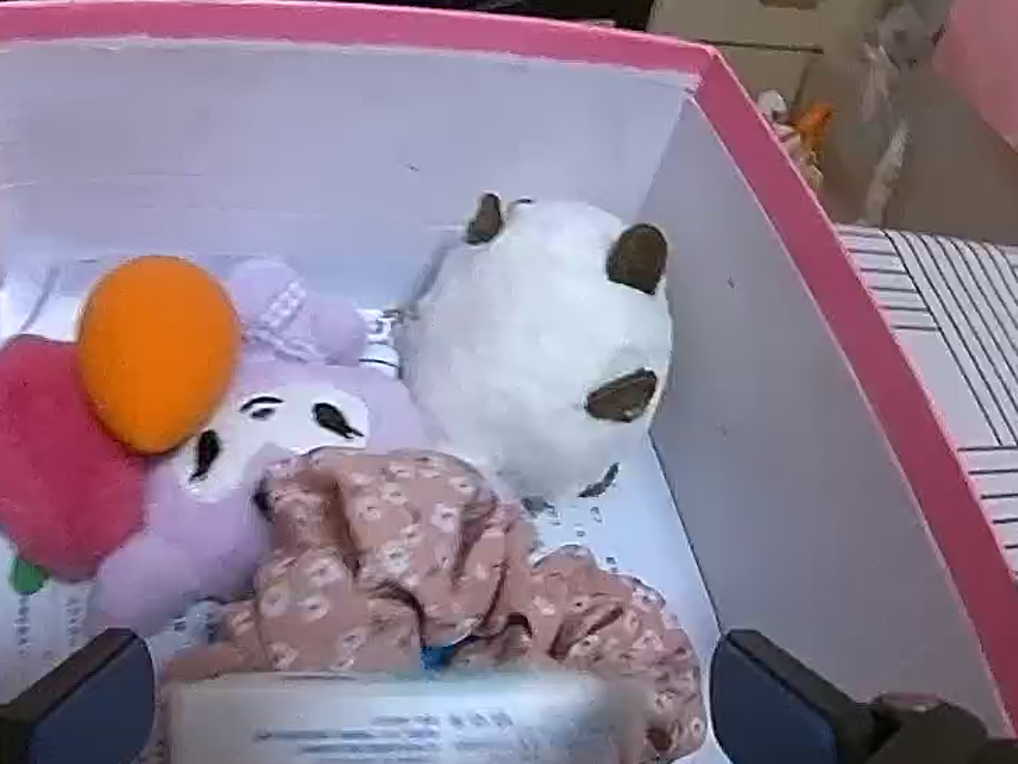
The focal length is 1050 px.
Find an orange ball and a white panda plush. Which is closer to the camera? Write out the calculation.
Orange ball: pixel (155, 352), depth: about 23.2 cm
White panda plush: pixel (550, 366), depth: about 25.9 cm
Comparison: 23.2 < 25.9
Closer: orange ball
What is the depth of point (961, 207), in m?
1.104
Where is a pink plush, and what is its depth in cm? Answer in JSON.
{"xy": [34, 464], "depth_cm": 22.9}
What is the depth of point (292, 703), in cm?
18.0
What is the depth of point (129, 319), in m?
0.233
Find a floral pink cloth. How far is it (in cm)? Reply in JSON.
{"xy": [439, 576], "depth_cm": 20.6}
